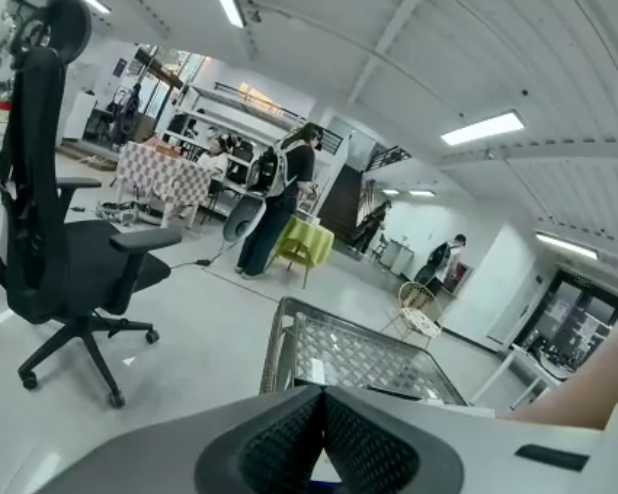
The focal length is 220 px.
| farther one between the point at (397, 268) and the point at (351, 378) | The point at (397, 268) |
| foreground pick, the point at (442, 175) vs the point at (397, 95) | The point at (397, 95) |
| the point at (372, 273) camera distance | 4.40 meters |
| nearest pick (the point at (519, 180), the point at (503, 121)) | The point at (503, 121) |
